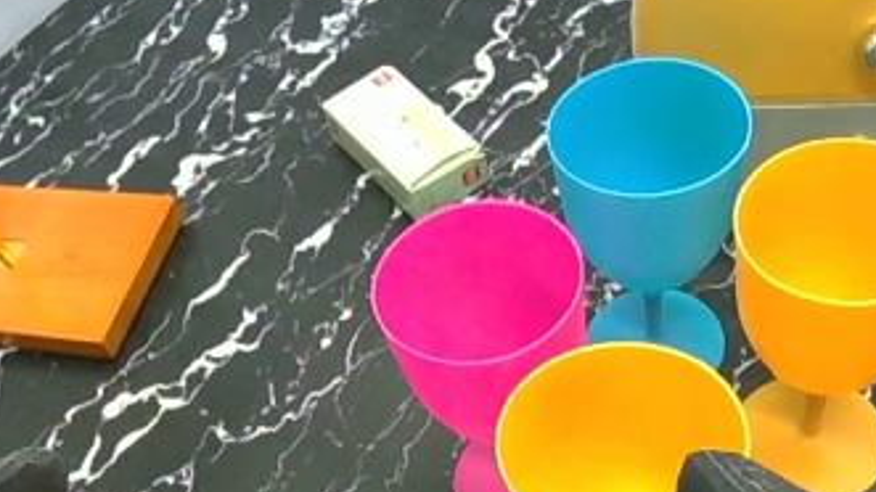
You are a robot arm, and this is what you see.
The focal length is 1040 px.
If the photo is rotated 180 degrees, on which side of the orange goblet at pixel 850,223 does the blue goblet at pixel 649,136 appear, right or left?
right

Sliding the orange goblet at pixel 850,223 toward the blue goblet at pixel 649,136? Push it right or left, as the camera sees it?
left

